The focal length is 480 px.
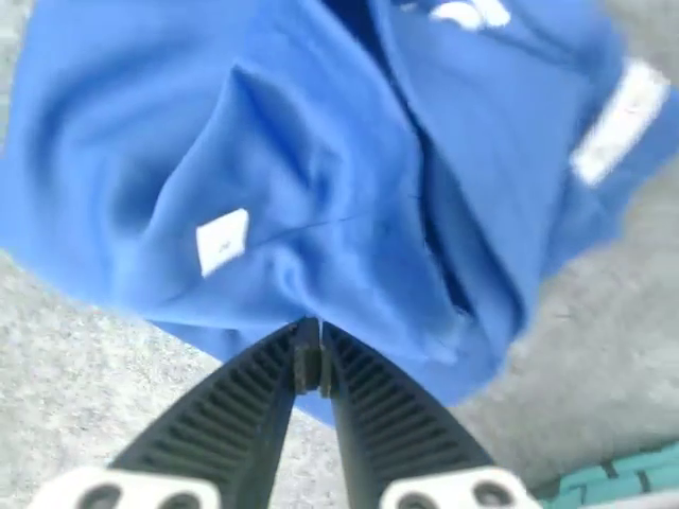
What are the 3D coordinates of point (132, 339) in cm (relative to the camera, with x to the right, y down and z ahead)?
(-8.6, 3.4, 19.0)

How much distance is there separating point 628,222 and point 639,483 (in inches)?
4.53

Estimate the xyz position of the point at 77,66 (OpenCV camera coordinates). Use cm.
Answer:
(-7.8, -5.4, 13.7)

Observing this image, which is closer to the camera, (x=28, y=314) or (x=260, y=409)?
(x=260, y=409)

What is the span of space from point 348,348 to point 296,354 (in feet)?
0.043

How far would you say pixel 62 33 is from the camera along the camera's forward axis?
0.441ft

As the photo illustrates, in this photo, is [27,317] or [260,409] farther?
[27,317]

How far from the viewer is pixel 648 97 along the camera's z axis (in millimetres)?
133

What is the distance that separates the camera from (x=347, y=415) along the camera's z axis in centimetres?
9.7

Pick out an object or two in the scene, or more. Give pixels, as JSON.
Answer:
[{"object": "white tag", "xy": [222, 242]}]

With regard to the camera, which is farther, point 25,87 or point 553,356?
point 553,356

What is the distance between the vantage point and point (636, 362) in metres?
0.191

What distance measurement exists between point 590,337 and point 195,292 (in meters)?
0.147

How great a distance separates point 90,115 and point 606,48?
0.148 m

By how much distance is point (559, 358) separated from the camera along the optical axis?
0.624ft

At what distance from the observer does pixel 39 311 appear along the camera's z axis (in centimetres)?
18.5

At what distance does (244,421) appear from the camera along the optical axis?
0.093 m

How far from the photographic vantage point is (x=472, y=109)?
4.94 inches
